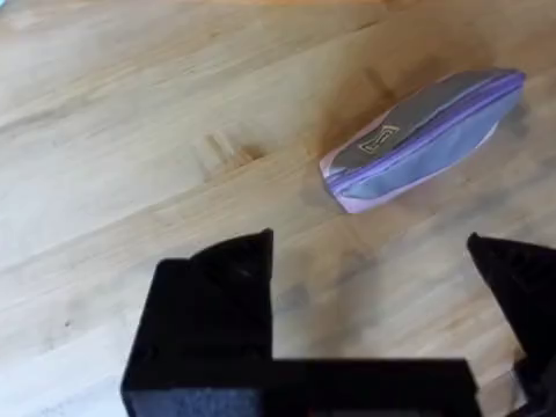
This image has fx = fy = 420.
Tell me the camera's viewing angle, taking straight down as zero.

10°

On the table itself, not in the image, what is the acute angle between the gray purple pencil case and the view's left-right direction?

30°

